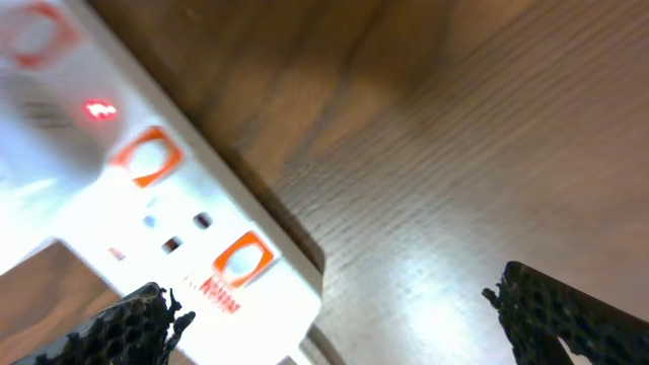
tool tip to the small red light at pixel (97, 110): 10.3 cm.
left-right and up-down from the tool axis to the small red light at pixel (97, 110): 8.1 cm left, 4.5 cm up.
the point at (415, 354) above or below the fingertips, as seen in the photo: Below.
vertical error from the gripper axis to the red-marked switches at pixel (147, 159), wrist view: 2.7 cm up.
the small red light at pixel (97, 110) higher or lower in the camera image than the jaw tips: Higher.
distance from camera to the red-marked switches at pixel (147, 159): 12.4 cm.
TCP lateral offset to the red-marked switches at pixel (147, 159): 6.6 cm left.
